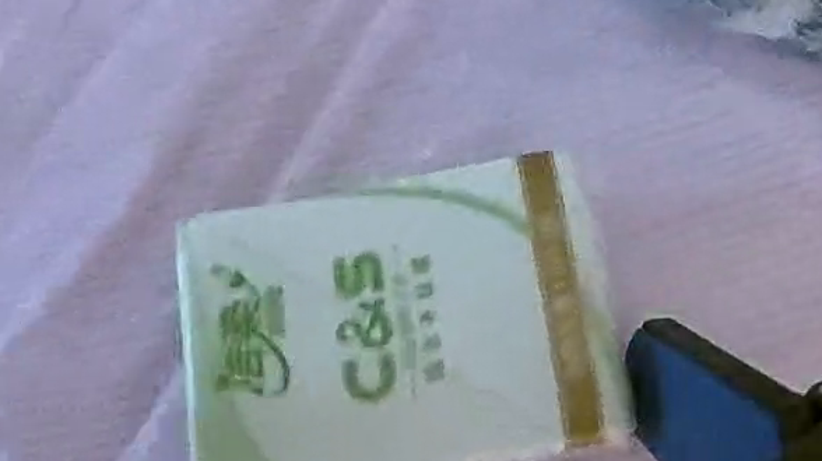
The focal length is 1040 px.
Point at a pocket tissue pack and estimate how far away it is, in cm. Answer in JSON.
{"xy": [401, 340], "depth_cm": 14.3}
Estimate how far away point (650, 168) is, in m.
0.167
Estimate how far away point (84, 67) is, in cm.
20.6
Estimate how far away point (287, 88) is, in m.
0.192
